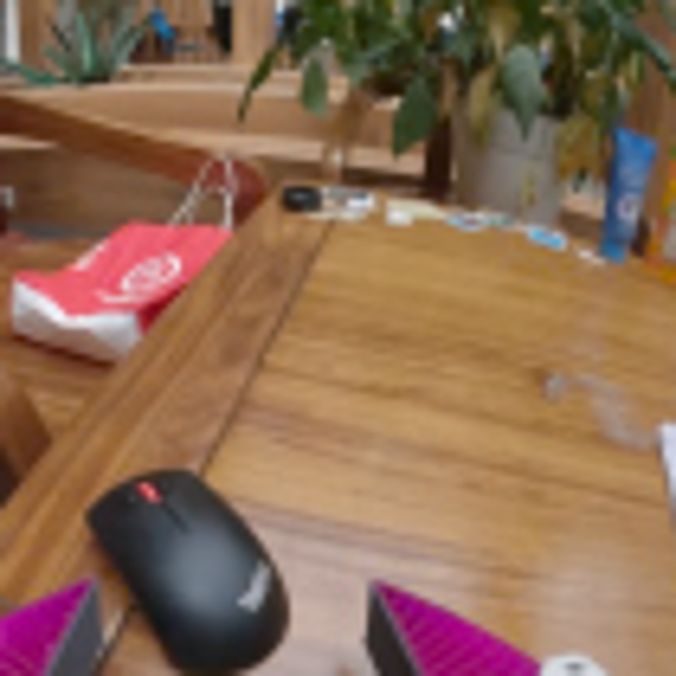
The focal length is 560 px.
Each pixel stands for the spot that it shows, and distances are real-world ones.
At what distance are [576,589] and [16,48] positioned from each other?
6101 mm

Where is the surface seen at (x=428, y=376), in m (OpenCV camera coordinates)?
(0.060, 0.024, 0.366)

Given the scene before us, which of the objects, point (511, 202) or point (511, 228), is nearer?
point (511, 228)

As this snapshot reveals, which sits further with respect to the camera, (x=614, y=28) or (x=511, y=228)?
(x=614, y=28)

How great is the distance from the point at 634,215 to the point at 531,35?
631 millimetres

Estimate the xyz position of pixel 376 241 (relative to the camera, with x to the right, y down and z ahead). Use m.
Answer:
(0.040, -0.096, 0.556)

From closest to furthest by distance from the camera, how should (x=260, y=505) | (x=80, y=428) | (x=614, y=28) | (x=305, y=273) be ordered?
(x=260, y=505) → (x=80, y=428) → (x=305, y=273) → (x=614, y=28)

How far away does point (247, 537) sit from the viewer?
212 millimetres

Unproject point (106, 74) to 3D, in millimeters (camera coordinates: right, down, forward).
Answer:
(-1181, -1470, 2635)

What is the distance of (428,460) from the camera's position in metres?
0.297

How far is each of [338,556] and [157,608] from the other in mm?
86

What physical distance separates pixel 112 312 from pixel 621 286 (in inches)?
22.18

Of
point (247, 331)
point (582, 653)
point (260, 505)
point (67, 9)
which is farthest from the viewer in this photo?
point (67, 9)

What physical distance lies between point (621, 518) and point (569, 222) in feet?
5.081

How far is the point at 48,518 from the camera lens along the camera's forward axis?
0.226 m

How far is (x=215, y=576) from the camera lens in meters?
0.192

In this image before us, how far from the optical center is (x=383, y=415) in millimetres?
325

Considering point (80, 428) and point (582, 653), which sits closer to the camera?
point (582, 653)

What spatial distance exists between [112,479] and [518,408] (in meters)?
0.246

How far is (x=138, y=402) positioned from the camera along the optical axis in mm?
304

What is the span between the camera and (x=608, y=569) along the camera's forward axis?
0.800ft

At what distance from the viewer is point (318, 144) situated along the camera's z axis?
5.983 feet

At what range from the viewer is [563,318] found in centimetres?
47.1
